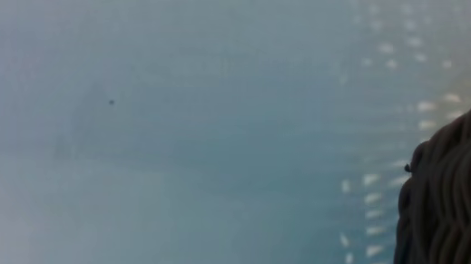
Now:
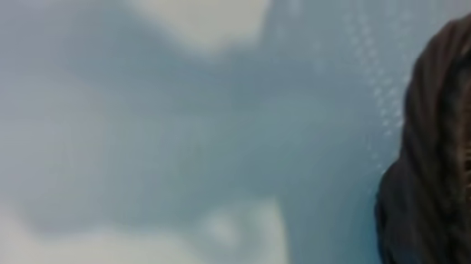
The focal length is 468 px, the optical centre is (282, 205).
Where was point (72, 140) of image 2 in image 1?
out of view
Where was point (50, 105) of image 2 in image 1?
out of view
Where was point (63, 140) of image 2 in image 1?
out of view
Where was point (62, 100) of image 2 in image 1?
out of view
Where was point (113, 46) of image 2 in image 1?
out of view
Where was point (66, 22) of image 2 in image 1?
out of view
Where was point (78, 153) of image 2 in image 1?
out of view
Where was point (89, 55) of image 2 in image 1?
out of view
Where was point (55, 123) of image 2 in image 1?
out of view
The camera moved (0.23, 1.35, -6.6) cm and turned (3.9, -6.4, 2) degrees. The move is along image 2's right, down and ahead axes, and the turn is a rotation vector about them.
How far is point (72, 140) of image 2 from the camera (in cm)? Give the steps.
Same point in image 1: out of view, so can't triangulate
Estimated depth ≈ 20.3 cm
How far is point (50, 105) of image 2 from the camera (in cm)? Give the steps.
Same point in image 1: out of view, so can't triangulate
Estimated depth ≈ 20.2 cm
